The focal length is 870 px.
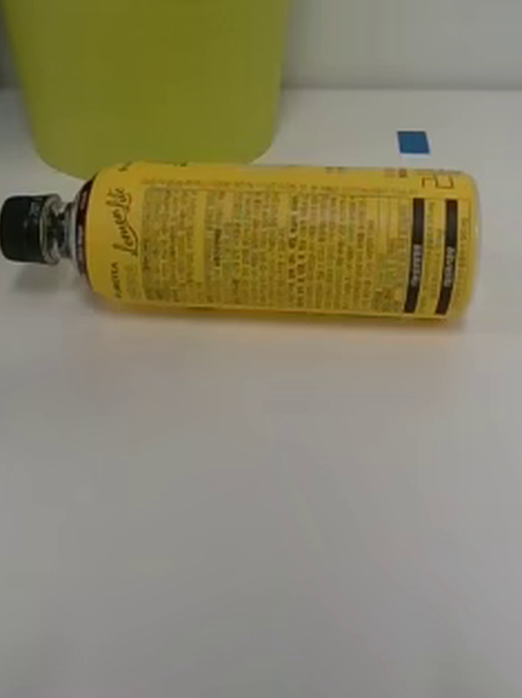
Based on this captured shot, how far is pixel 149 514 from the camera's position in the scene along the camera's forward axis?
0.296 meters

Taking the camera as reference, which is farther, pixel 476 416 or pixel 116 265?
pixel 116 265

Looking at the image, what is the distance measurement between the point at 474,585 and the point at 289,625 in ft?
0.192

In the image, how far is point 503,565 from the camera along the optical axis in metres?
0.281

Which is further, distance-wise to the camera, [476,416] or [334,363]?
[334,363]

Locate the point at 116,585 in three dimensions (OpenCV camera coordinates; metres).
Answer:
(-0.044, 0.072, 0.273)

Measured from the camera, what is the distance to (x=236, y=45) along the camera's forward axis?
1.557 feet

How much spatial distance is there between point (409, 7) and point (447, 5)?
2.7cm

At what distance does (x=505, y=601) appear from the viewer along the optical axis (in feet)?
0.886

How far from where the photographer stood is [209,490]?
1.004 feet

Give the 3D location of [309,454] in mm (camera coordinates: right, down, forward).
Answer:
(18, 38, 321)

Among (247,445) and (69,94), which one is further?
(69,94)

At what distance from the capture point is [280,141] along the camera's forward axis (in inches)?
22.15

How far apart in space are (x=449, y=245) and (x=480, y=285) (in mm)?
73

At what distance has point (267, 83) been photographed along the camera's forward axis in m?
0.518

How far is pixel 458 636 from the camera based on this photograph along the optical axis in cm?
26.0

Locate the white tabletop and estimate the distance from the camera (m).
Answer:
(238, 494), 0.304 m

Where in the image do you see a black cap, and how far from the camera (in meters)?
(27, 230), 0.381 meters

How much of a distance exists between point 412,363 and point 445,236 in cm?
5.5
